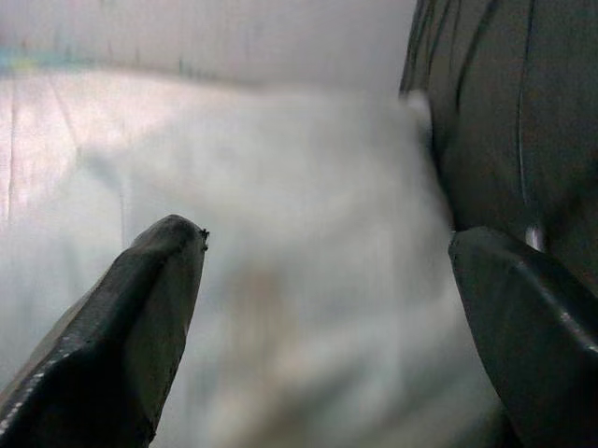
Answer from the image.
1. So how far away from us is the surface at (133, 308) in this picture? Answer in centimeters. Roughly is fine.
6 cm from the camera.
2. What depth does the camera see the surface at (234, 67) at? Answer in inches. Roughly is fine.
Around 36 in.
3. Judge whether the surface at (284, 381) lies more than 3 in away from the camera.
Yes.
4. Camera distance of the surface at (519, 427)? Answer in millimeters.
Looks like 74 mm.
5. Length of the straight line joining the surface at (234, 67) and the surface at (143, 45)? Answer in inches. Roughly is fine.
I get 9 in.
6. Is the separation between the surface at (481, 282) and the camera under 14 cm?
Yes.
